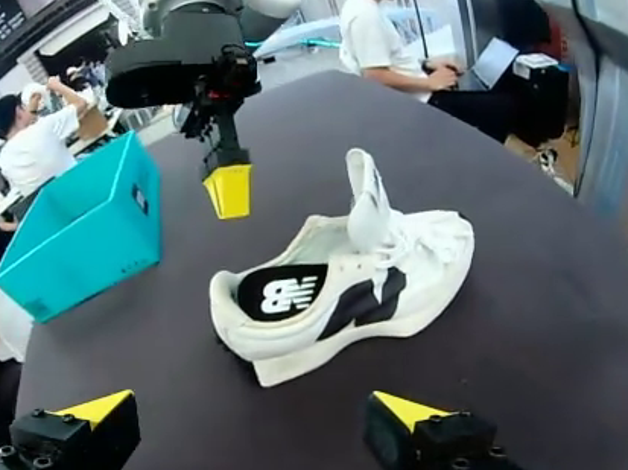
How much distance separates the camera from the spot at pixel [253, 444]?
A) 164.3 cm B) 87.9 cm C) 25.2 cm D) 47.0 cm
C)
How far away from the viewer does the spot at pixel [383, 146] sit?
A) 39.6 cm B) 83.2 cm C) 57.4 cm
C)
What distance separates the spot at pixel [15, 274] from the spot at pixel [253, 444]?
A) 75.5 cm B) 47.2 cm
B)
